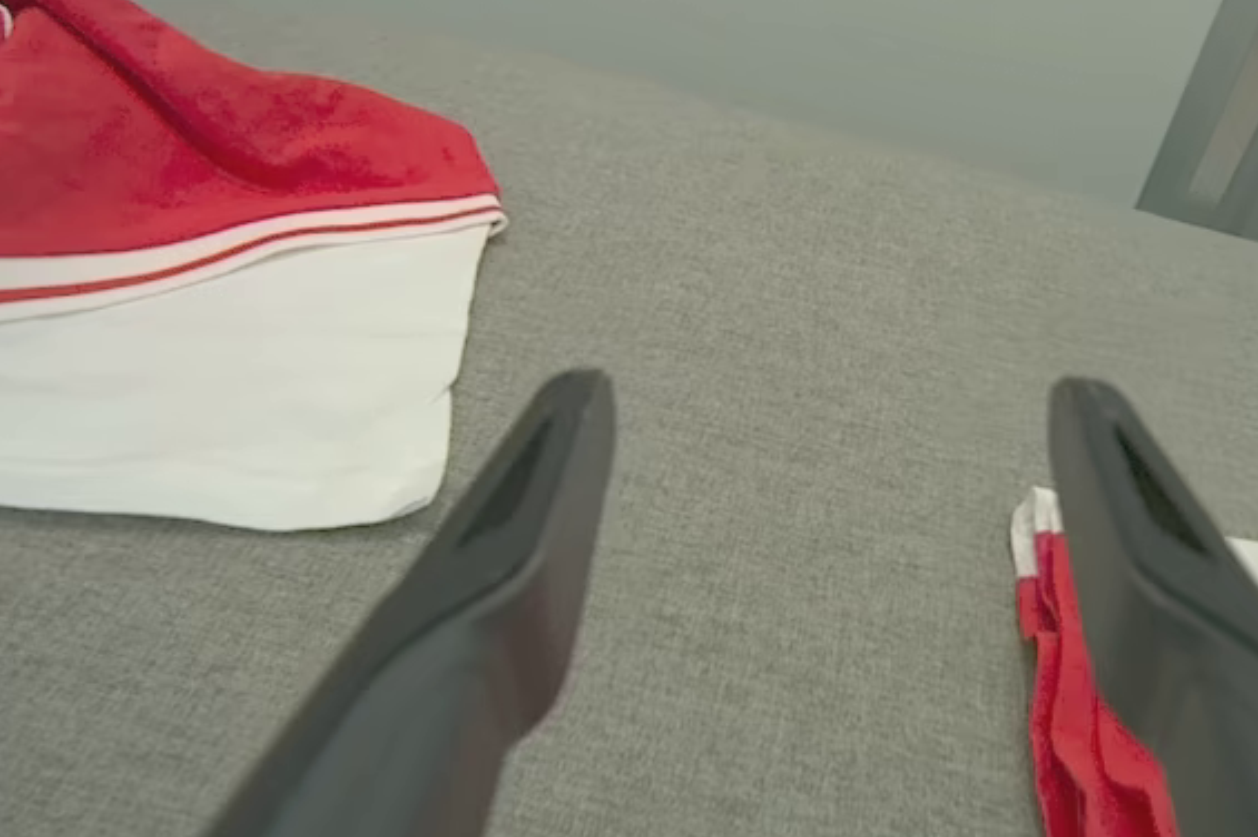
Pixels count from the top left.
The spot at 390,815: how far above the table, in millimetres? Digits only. 131
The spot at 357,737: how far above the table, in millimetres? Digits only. 132
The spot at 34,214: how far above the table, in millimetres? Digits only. 22
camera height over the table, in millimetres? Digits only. 197
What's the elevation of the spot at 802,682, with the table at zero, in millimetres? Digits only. 0
